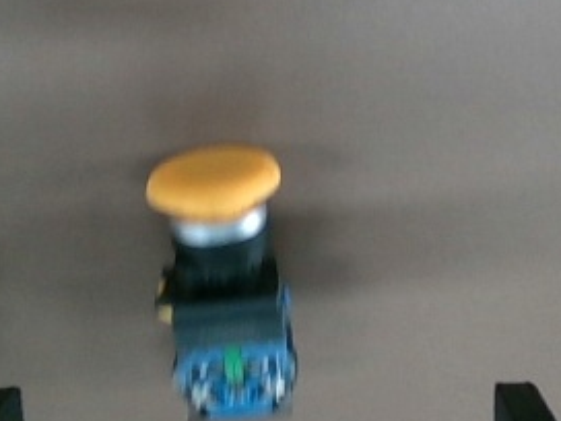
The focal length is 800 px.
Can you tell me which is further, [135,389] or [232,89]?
[135,389]

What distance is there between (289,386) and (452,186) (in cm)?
8.1

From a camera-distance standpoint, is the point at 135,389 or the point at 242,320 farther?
the point at 135,389

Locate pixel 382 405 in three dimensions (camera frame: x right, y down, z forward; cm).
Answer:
(3.6, 6.7, 28.8)

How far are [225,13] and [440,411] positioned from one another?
15.8 centimetres

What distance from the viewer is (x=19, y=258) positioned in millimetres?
264

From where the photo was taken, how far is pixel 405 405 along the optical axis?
288mm

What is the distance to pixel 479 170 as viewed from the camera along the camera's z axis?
258 millimetres

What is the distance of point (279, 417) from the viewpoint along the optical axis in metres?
0.288

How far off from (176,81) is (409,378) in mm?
130

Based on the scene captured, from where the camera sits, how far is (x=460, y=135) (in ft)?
0.832

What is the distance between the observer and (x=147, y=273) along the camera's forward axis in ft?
0.878

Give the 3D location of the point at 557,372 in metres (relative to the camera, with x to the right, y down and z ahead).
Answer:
(0.098, 0.057, 0.286)

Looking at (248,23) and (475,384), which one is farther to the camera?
(475,384)

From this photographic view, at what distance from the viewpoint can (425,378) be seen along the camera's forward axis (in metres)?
0.285

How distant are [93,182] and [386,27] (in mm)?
104

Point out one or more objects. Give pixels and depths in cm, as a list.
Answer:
- yellow button (217,281): 24.5 cm

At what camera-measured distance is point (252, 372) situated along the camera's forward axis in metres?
0.249
